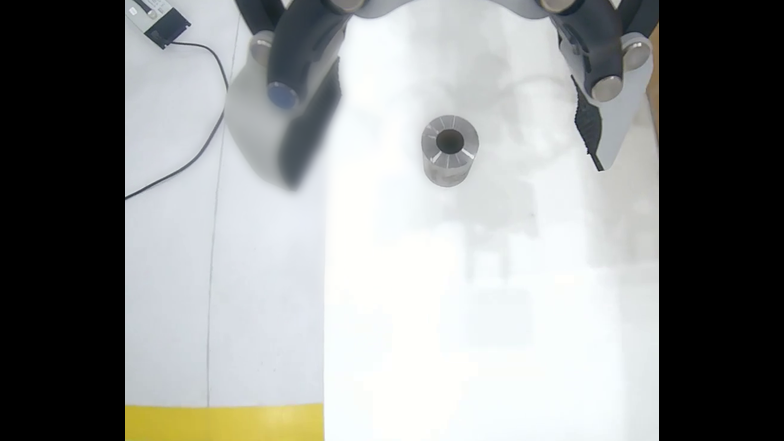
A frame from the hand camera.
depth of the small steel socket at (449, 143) The camera is 18.4 cm from the small steel socket at (449, 143).
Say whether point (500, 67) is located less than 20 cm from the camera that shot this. No.
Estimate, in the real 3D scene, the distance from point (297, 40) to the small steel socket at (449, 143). Roughly 12.9 cm in a straight line.
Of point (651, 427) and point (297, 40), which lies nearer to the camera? That would be point (297, 40).
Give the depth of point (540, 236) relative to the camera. Approximately 21.1 cm.
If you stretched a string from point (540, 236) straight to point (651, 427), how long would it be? Just about 15.8 cm.
